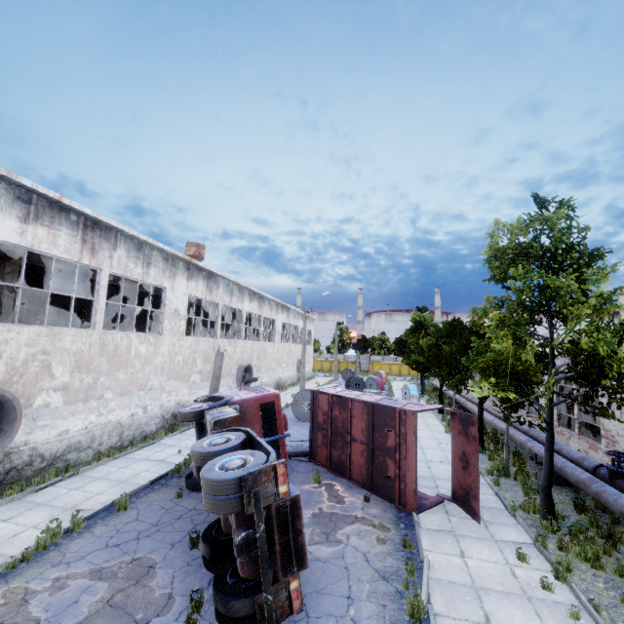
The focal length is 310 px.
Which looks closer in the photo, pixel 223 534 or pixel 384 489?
pixel 223 534

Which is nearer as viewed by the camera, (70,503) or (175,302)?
(70,503)

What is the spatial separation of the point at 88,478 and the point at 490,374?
14485mm

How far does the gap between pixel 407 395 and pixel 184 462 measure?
20.4 metres

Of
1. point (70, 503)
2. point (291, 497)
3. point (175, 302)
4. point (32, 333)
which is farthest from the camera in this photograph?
point (175, 302)

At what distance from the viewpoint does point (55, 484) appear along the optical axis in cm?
1077

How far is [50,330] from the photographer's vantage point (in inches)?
444

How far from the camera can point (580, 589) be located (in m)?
6.78

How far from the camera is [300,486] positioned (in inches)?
446

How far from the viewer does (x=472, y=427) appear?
9555 millimetres

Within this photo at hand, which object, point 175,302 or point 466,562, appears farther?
point 175,302

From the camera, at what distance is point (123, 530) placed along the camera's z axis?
8.27m

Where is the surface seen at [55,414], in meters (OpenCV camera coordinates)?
(-9.44, 3.78, 11.47)

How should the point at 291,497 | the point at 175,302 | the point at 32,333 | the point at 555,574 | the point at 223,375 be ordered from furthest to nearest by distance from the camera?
the point at 223,375 → the point at 175,302 → the point at 32,333 → the point at 555,574 → the point at 291,497

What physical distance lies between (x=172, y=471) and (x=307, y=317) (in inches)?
1480

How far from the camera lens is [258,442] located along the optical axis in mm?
7324

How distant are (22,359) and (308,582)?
1113 centimetres

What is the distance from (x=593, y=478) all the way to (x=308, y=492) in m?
9.00

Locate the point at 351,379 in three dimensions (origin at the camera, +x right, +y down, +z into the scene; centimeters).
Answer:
(424, 728, 3350)

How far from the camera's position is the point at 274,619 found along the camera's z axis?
17.2ft

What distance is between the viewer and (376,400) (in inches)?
456

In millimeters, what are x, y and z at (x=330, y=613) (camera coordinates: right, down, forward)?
(342, 5728, 5922)

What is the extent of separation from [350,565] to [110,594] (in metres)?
5.02
